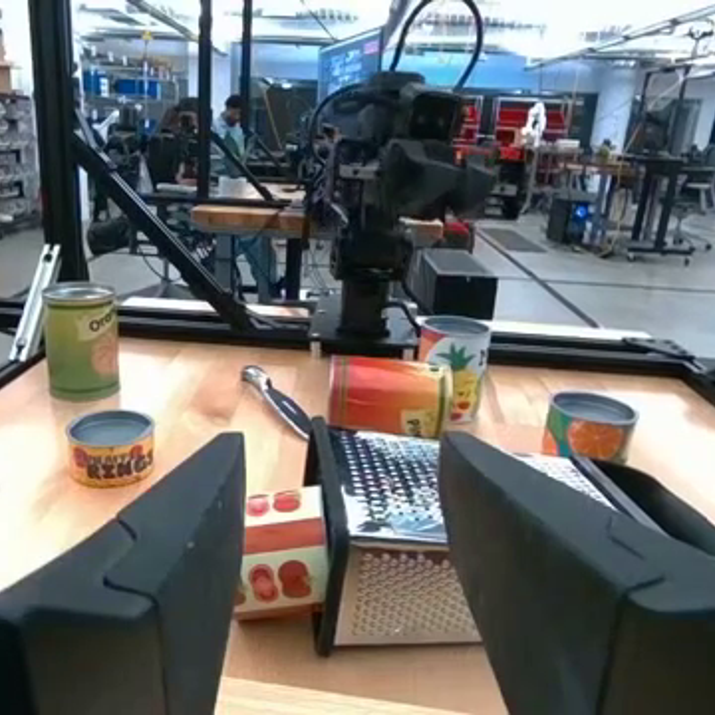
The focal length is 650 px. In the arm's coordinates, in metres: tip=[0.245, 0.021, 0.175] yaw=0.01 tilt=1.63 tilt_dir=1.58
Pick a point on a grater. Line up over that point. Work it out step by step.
Grater: at (404, 527)
Going straight down, the gripper lands: below the image
Offset right in the image ~ 0.049 m
Offset up in the image ~ 0.173 m
Image right, in the arm's axes = (cos(yaw), sin(yaw)) = (cos(0.01), sin(0.01)) = (1.000, 0.010)
Image up, in the arm's axes = (-sin(yaw), cos(yaw)) = (-0.010, 1.000)
Move = offset right * image right + offset up * image up = 0.049 * (1.000, 0.010) + 0.173 * (-0.010, 1.000) = (0.047, 0.173) m
New position = tip + move = (0.245, 0.021) + (0.047, 0.173) = (0.292, 0.194) m
Distance to move = sqrt(0.047**2 + 0.173**2) = 0.179 m
Lined up to begin with (within 0.02 m)? 0.179 >= 0.02, so no
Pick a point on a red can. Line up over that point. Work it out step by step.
Red can: at (386, 396)
Going straight down, the gripper lands: below the image
Offset right in the image ~ 0.073 m
Offset up in the image ~ 0.394 m
Image right, in the arm's axes = (cos(yaw), sin(yaw)) = (cos(0.01), sin(0.01)) = (1.000, 0.010)
Image up, in the arm's axes = (-sin(yaw), cos(yaw)) = (-0.010, 1.000)
Move = offset right * image right + offset up * image up = 0.073 * (1.000, 0.010) + 0.394 * (-0.010, 1.000) = (0.069, 0.395) m
New position = tip + move = (0.245, 0.021) + (0.069, 0.395) = (0.314, 0.416) m
Distance to move = sqrt(0.069**2 + 0.395**2) = 0.401 m
Lined up to begin with (within 0.02 m)? 0.401 >= 0.02, so no
